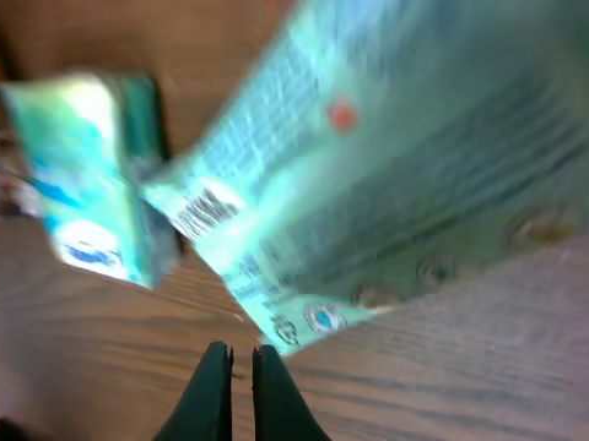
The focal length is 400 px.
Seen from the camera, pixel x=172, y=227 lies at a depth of 0.149 m.
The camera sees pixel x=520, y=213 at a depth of 0.075 m.
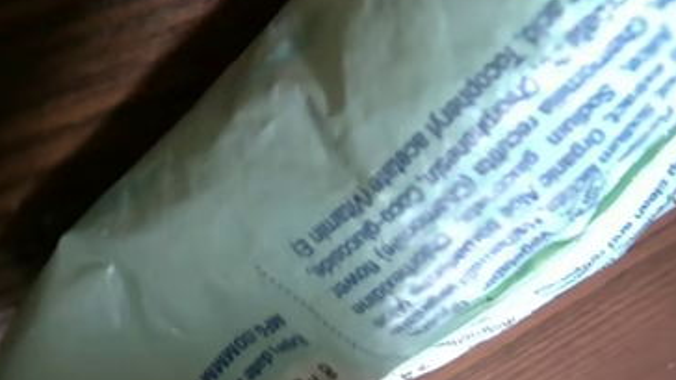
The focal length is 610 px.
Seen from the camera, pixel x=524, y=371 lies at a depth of 0.176 m.
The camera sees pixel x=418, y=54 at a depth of 0.048 m.
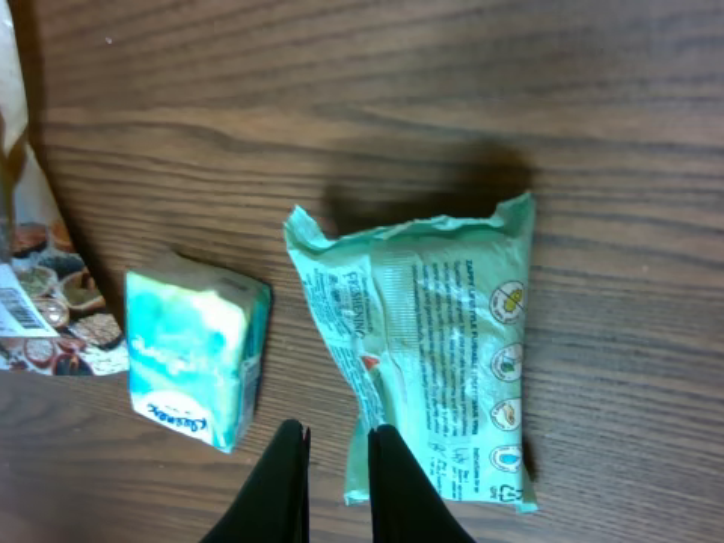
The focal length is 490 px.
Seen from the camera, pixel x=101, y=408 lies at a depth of 0.271 m.
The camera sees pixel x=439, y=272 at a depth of 0.139 m.
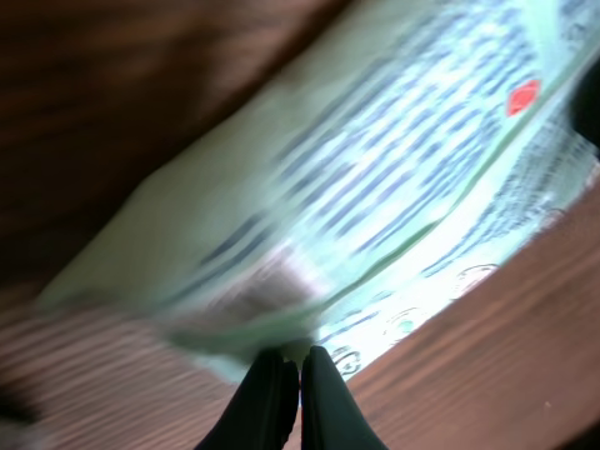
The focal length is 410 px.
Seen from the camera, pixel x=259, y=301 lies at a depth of 0.098 m.
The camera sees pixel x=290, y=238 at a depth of 0.091 m.
